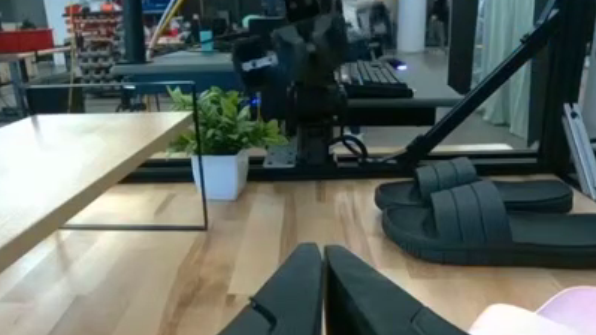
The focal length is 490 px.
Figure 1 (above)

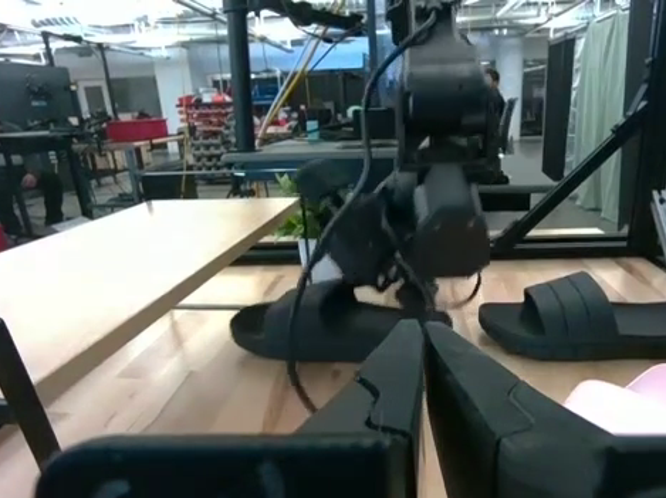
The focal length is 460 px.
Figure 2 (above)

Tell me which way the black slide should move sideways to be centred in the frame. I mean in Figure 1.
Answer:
Left
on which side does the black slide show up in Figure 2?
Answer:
Right
